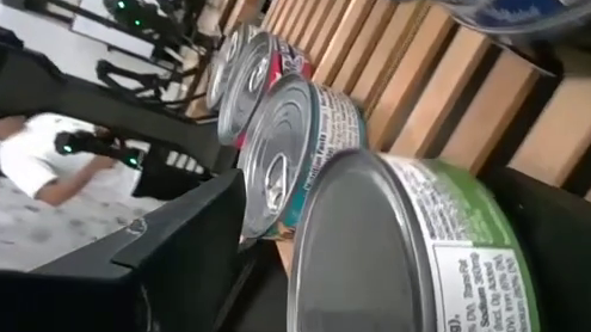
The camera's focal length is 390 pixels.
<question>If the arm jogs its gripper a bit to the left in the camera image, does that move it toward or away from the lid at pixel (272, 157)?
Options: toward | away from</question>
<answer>toward</answer>
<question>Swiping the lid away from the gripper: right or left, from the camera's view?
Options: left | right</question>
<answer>left</answer>
